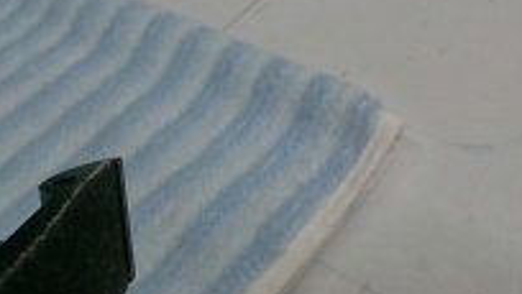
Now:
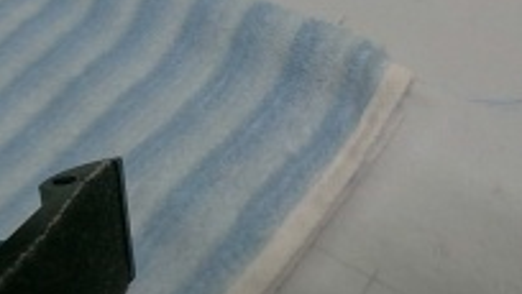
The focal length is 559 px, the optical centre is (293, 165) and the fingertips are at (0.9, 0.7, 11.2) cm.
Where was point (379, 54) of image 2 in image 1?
[375, 105]
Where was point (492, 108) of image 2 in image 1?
[467, 151]
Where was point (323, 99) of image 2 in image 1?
[328, 140]
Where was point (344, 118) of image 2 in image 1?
[345, 156]
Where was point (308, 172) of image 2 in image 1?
[315, 199]
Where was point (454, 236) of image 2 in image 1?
[432, 255]
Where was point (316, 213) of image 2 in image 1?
[321, 232]
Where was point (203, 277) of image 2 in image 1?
[226, 281]
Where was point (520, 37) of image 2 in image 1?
[493, 93]
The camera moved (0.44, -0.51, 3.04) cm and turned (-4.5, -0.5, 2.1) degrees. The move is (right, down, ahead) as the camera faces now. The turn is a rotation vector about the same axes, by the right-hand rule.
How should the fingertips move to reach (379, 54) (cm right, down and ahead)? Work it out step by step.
Same point in image 1: (375, 105)
Lens distortion: small
Without the rotation = (375, 105) rotated by (4.5, 0.5, -2.1) degrees = (378, 57)
Parallax in y = 57 - 54 = 3 px, too small to triangulate
Estimated depth ~ 17.0 cm
Right of the camera = (x - centre x) * depth / focal length = (379 - 293) * 17.0 / 559 = 2.6 cm
Down from the camera = (y - centre y) * depth / focal length = (54 - 165) * 17.0 / 559 = -3.4 cm
Offset = (right, down, depth) - fingertips = (2.6, -3.4, 17.0) - (0.9, 0.7, 11.2) = (1.7, -4.1, 5.8) cm
Between the fingers? no
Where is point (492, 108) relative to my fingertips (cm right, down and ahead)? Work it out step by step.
Same point in image 1: (467, 151)
Lens distortion: small
Without the rotation = (467, 151) rotated by (4.5, 0.5, -2.1) degrees = (472, 100)
Parallax in x = 472 - 492 = -20 px
Pixels from centre = 472 - 293 = 179 px
Depth = (focal length * move right - pixels from centre * move ahead) / parallax = (559 * 0.44 - 179 * 3.04) / (-20) = (245.96 - 544.16) / (-20) = -298.2 / (-20) = 14.9 cm
Right of the camera = (x - centre x) * depth / focal length = (492 - 293) * 14.9 / 559 = 5.3 cm
Down from the camera = (y - centre y) * depth / focal length = (108 - 165) * 14.9 / 559 = -1.5 cm
Offset = (right, down, depth) - fingertips = (5.3, -1.5, 14.9) - (0.9, 0.7, 11.2) = (4.4, -2.2, 3.7) cm
Between the fingers? no
